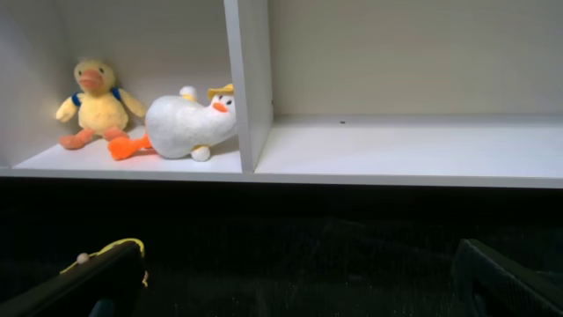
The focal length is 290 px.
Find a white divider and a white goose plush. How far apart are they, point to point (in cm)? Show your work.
White divider: at (247, 39), depth ≈ 28.9 cm
White goose plush: at (188, 126), depth ≈ 33.1 cm
Difference across the image ≈ 11.0 cm
Depth difference = 33.1 - 28.9 = 4.2 cm
Distance = √(difference across the image² + depth difference²) = √(11.0² + 4.2²) = 11.8 cm
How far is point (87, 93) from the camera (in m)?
0.413
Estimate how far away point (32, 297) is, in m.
0.062
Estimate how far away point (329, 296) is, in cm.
28.2
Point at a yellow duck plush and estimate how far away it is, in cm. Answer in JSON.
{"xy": [97, 102], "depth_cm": 41.4}
